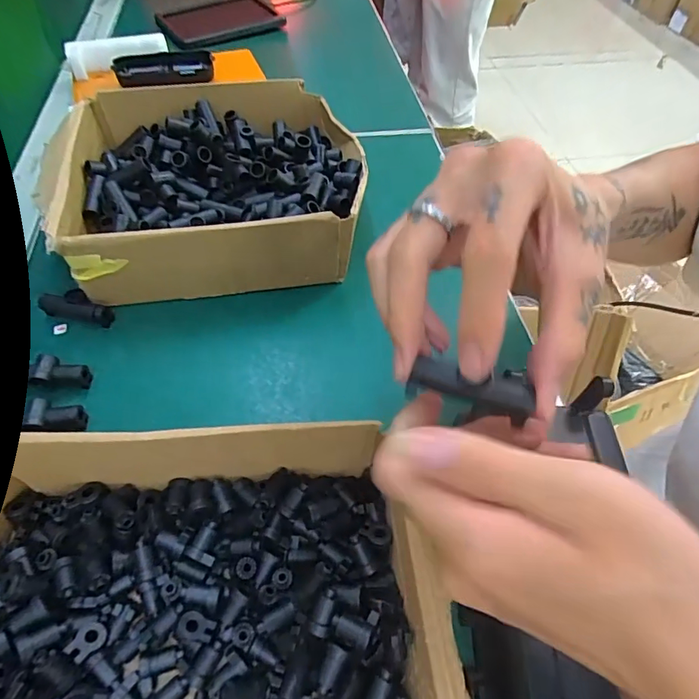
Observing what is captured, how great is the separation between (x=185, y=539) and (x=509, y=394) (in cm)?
17.7

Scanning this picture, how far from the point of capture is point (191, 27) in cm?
69.3

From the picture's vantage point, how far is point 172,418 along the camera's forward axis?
12.46 inches

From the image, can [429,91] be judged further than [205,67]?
Yes

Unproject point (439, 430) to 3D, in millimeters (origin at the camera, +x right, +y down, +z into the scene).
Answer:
(32, 28, 162)

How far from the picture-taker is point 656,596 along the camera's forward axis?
0.449ft

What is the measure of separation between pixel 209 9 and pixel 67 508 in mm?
766

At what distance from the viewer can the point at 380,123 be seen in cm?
82.8

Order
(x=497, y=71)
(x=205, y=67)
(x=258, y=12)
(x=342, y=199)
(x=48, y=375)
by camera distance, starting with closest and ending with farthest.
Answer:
1. (x=48, y=375)
2. (x=342, y=199)
3. (x=205, y=67)
4. (x=258, y=12)
5. (x=497, y=71)

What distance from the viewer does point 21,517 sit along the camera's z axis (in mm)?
245

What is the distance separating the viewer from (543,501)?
145 mm

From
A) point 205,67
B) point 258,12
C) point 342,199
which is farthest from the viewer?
point 258,12

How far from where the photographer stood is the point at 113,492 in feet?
0.825

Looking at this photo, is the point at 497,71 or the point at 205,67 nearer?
the point at 205,67

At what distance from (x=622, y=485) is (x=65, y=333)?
36.7 cm

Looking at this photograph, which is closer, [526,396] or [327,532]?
[526,396]

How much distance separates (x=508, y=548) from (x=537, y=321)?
8.9 centimetres

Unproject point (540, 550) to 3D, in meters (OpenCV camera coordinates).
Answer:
(0.059, 0.061, 0.141)

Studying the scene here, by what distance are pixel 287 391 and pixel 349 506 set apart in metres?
0.102

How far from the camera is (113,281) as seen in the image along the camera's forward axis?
33.9cm

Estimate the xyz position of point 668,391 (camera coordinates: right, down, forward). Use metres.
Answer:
(0.582, 0.077, 0.840)

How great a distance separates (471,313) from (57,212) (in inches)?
12.35

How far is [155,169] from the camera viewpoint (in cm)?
39.4
